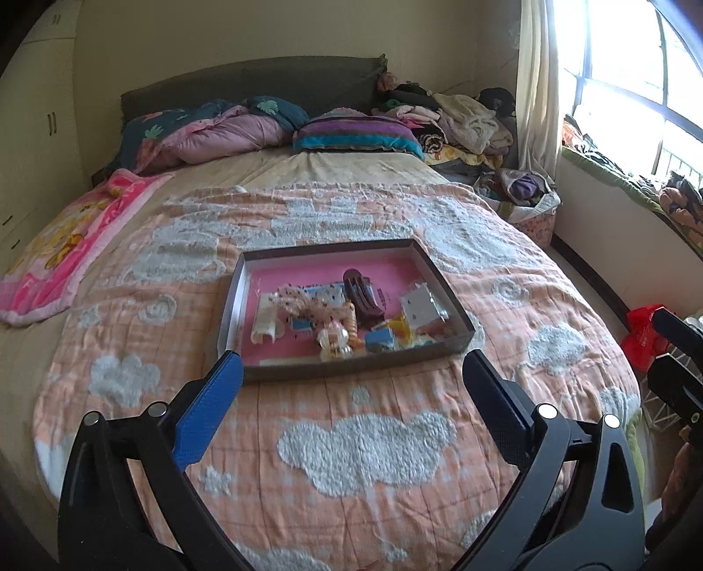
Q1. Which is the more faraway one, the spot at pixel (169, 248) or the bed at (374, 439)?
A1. spot at pixel (169, 248)

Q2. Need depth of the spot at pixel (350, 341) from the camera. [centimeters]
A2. 31.5

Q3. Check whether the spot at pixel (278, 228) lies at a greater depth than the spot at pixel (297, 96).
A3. No

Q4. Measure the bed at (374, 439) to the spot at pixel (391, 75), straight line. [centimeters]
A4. 219.8

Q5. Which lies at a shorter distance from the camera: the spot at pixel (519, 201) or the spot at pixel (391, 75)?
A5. spot at pixel (519, 201)

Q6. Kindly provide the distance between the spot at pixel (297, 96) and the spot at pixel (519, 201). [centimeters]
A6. 166.5

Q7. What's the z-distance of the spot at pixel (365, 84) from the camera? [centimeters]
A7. 166.8

